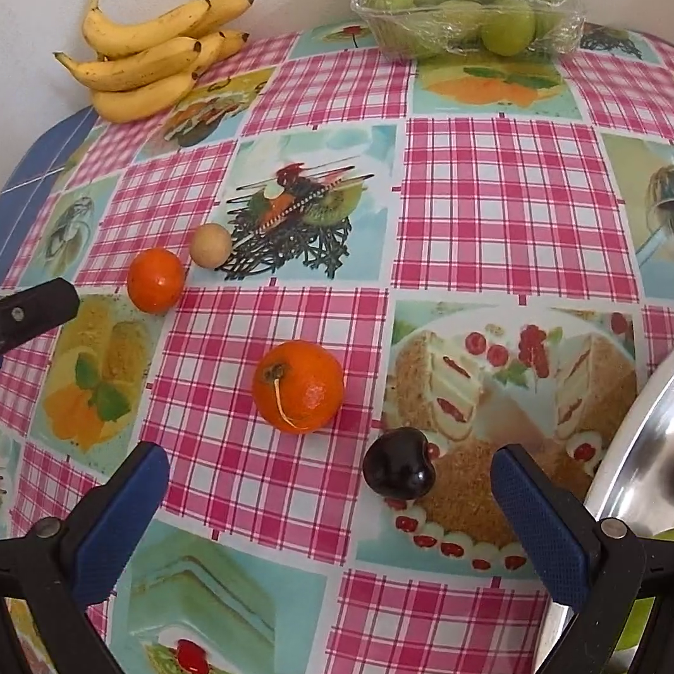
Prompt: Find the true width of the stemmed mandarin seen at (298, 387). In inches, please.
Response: Maybe 1.4 in.

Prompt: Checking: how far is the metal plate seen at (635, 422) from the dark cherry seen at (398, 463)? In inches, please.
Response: They're about 3.4 in apart.

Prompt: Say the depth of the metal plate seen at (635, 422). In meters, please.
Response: Depth: 0.096 m.

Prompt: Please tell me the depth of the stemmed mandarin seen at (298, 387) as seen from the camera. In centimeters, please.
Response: It's 14.1 cm away.

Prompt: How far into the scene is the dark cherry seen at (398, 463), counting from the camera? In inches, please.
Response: I'd estimate 5.1 in.

